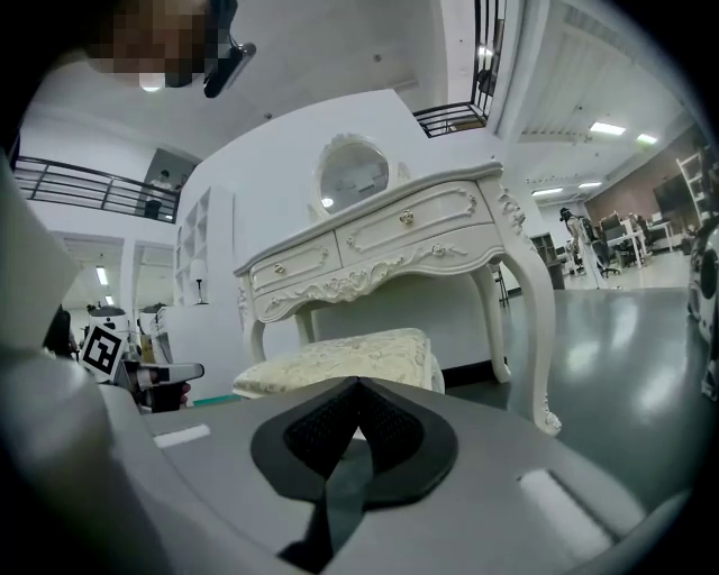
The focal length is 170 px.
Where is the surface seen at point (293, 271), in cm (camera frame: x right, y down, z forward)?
(-20.1, -6.6, 50.1)

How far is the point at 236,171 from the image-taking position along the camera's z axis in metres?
1.347

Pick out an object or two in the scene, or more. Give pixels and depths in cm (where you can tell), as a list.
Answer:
- stool [344, 363]
- table [382, 253]: 40.8 cm

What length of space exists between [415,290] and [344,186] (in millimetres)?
729

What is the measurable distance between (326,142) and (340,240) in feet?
3.412

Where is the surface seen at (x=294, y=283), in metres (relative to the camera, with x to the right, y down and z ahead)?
(-0.196, -0.028, 0.499)

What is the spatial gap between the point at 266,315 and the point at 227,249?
1.154 metres

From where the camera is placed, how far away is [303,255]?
49.4cm

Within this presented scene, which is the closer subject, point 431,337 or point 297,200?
point 431,337

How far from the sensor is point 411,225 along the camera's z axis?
37.0 cm

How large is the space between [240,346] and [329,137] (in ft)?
5.506

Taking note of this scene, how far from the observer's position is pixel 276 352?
3.534ft

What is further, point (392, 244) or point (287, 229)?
point (287, 229)

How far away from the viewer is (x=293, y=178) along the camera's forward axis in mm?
1031

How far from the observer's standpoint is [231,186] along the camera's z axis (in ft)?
4.440

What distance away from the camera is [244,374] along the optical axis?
10.23 inches

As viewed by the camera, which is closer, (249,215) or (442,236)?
(442,236)

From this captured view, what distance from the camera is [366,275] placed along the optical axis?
41.9 cm
